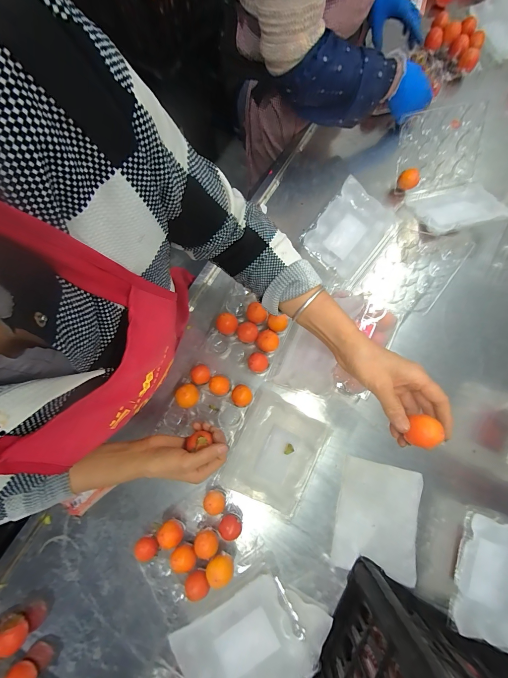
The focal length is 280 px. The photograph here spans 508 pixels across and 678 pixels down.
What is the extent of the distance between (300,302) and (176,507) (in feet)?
1.499

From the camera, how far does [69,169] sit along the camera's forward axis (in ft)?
0.575

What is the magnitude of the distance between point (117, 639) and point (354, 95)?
1099 millimetres

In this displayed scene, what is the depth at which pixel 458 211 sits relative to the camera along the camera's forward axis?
0.644m

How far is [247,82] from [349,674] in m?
1.121

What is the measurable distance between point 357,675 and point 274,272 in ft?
1.981

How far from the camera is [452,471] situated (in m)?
0.568

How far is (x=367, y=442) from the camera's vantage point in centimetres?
56.8

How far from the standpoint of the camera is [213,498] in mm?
507

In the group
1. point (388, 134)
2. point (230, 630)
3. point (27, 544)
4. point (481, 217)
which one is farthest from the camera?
point (388, 134)

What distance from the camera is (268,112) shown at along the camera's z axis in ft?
2.114

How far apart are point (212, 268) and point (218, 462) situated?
394mm

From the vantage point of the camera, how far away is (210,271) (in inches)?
24.47

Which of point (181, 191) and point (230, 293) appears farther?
point (230, 293)

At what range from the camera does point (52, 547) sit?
534 mm

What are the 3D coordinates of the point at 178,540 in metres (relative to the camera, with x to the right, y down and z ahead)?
(-0.133, 0.354, 0.498)

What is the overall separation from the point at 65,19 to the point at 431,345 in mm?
678

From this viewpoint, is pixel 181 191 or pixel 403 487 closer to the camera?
pixel 181 191

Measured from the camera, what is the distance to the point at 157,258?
0.275 meters

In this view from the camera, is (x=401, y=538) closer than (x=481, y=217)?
Yes

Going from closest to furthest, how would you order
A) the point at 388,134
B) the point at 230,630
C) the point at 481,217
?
the point at 230,630, the point at 481,217, the point at 388,134

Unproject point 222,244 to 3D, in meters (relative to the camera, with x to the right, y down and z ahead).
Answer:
(-0.039, -0.117, 0.351)

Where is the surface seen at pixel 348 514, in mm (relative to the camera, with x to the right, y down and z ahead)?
(180, 335, 540)
